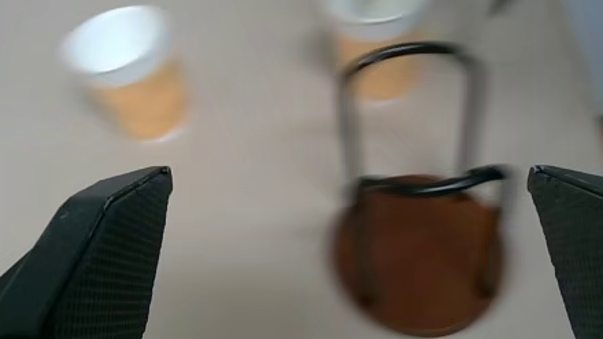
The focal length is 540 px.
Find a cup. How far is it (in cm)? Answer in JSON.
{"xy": [134, 89], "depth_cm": 37.3}
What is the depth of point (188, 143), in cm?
41.3
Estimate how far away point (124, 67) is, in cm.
35.7
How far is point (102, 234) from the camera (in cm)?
7.1
